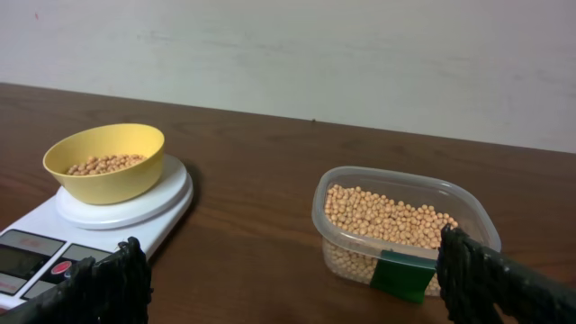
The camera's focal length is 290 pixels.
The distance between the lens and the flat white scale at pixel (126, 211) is 30.1 centimetres.
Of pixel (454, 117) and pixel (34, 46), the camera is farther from pixel (34, 46).
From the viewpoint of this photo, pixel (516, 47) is 48.4 centimetres away.
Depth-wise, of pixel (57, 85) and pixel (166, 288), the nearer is pixel (166, 288).
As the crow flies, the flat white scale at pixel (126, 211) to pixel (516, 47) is 62.9 centimetres.
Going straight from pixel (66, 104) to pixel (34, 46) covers 17.3 centimetres.
